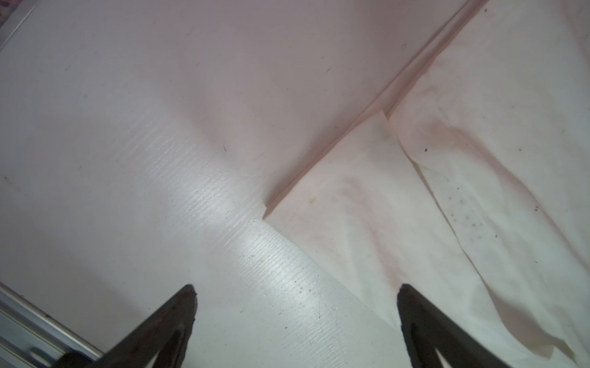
Relative to the gripper's fingertips, the cloth seen at (447, 191) is positioned 0.126 m to the right, 0.004 m up and 0.086 m forward.
